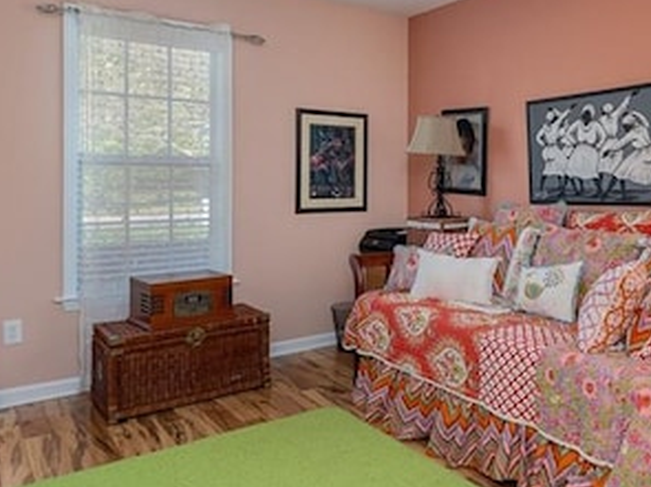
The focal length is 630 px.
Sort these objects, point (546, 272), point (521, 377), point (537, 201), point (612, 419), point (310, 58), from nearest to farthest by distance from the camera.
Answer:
point (612, 419), point (521, 377), point (546, 272), point (537, 201), point (310, 58)

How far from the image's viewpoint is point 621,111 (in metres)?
3.00

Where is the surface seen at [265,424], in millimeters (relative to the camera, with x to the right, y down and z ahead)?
(-238, 835, 3230)

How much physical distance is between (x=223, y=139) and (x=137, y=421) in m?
1.65

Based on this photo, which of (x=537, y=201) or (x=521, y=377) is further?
(x=537, y=201)

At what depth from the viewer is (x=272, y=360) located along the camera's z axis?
4.31 meters

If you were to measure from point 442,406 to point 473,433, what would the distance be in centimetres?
21

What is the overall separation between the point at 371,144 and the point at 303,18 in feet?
3.29

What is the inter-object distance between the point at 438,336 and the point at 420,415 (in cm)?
40

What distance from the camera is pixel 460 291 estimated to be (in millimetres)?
3099

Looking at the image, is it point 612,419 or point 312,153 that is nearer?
point 612,419

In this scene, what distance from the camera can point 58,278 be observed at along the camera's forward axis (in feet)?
12.5

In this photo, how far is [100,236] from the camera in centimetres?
385

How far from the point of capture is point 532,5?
3.55 metres

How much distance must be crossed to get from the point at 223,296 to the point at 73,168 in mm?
1042

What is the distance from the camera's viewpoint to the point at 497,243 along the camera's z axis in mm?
3222

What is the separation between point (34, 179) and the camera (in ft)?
12.2

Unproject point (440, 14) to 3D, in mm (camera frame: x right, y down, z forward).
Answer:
(828, -1668, 4360)

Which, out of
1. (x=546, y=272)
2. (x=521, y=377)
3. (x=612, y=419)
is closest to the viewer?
(x=612, y=419)

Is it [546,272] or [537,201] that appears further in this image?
[537,201]

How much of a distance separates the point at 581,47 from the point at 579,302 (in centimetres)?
154

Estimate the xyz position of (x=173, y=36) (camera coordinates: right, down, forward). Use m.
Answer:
(-0.85, -1.23, 3.87)

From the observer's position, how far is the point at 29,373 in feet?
12.6
